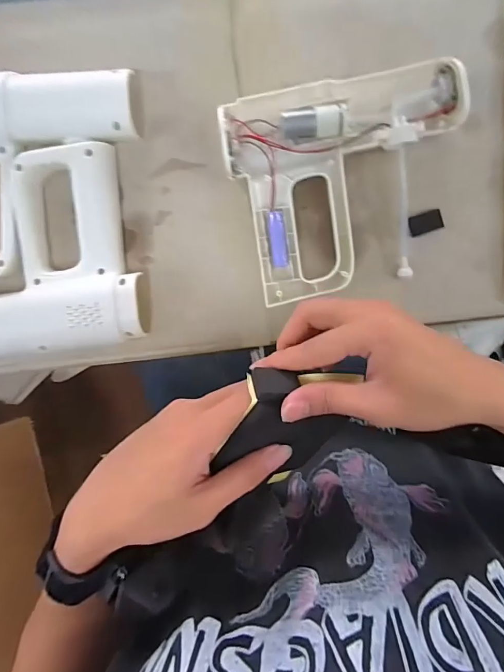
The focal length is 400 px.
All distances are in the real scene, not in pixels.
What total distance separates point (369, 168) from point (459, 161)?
83 millimetres

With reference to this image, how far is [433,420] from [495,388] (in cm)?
4.9

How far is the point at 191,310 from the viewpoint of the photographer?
40.4cm

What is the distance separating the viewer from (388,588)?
0.865ft

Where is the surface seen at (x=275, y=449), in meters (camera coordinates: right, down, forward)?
(0.017, 0.075, 0.289)

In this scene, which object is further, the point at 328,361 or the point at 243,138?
the point at 243,138

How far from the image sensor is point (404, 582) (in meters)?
0.266

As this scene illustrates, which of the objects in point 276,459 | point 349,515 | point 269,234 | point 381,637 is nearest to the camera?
point 381,637

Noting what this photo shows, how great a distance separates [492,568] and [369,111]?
0.350 meters

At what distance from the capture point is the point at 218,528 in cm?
38.3

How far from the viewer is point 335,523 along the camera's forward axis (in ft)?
1.042

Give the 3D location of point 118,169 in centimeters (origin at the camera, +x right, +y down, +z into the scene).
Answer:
(-12.4, -15.8, 36.8)

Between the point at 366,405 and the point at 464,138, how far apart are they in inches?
10.73

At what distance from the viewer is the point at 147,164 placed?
0.367m

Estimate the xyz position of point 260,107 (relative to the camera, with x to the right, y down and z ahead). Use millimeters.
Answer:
(7, -206, 339)

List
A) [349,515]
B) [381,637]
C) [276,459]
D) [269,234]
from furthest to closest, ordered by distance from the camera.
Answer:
[269,234] > [349,515] > [276,459] > [381,637]

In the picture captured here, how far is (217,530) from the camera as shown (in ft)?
1.251

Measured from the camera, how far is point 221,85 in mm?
349

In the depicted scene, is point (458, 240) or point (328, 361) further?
point (458, 240)

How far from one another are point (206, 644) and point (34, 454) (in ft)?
0.999

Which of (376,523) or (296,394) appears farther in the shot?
(376,523)

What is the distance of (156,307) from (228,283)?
74mm

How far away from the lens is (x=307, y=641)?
0.252 metres
